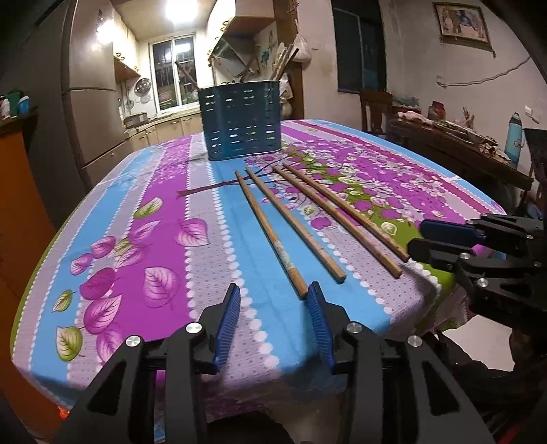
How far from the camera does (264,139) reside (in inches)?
14.32

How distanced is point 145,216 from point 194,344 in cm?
21.8

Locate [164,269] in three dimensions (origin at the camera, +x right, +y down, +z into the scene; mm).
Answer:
(-90, 31, 156)

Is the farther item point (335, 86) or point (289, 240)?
point (335, 86)

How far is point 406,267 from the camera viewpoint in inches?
5.60

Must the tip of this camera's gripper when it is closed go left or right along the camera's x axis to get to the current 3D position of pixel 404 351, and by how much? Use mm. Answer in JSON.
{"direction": "right", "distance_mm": 48}

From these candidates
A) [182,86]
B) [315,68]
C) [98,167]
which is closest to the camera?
[98,167]

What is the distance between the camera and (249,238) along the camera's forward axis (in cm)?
18.3

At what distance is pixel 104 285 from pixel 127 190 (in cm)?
24.0

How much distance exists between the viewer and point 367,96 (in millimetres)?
1550

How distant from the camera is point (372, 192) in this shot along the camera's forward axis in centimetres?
24.1

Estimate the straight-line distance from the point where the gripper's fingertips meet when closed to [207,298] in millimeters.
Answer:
46

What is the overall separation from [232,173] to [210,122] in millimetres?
121

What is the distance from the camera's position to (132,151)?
1.356 meters

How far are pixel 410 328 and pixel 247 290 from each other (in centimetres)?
12.5

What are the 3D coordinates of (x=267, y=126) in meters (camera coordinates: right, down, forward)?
(-0.009, -0.194, 0.350)

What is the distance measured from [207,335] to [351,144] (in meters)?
0.473

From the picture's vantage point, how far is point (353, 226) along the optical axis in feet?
0.590

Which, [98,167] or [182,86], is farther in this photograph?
[182,86]

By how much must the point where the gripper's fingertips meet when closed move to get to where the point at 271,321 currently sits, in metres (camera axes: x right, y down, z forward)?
(-0.001, 0.019, -0.012)

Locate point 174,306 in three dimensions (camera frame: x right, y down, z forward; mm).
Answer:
(-69, 51, 129)

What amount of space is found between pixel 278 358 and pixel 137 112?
12.208 ft

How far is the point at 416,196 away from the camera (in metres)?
0.232

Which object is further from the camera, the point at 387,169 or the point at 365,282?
the point at 387,169

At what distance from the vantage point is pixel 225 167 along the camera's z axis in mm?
334

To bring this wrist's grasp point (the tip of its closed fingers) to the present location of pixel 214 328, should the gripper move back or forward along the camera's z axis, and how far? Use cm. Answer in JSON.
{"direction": "back", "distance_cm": 5.4}

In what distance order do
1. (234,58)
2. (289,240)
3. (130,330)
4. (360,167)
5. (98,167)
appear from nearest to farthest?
(130,330)
(289,240)
(360,167)
(98,167)
(234,58)
